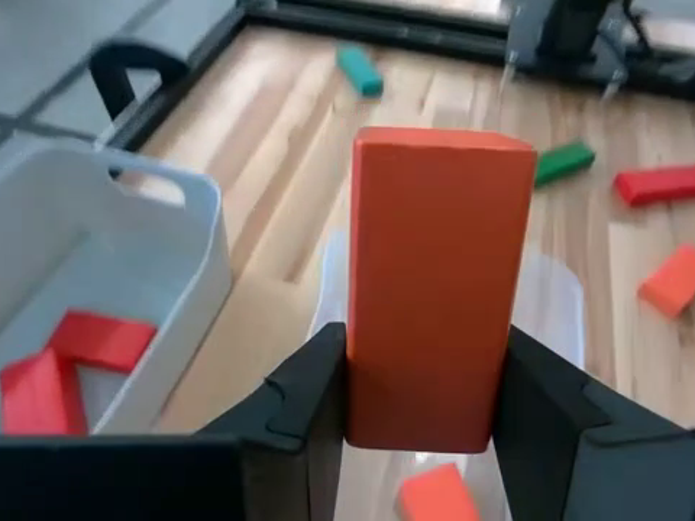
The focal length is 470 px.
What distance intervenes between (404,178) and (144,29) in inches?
101.56

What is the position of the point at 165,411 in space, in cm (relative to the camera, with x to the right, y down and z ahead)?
(-10.9, 9.1, 28.6)

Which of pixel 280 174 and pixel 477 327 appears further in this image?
pixel 280 174

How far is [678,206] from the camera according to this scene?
1.264 feet

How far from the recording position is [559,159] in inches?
15.76

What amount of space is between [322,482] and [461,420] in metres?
0.030

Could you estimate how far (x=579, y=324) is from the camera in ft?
1.041

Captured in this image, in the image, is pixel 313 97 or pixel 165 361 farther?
pixel 313 97

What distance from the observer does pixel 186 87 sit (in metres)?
0.475

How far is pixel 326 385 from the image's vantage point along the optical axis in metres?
0.075

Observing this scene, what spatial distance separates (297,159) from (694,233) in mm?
339

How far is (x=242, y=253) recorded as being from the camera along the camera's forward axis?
1.171 feet

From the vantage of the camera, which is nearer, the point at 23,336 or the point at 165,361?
the point at 165,361

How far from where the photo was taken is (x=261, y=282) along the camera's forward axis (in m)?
0.341

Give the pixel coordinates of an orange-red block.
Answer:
(435,282)

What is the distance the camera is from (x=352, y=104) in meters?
0.469

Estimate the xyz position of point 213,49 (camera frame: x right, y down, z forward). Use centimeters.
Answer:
(-14.3, -22.6, 51.1)

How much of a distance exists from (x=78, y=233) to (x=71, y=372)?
114 millimetres
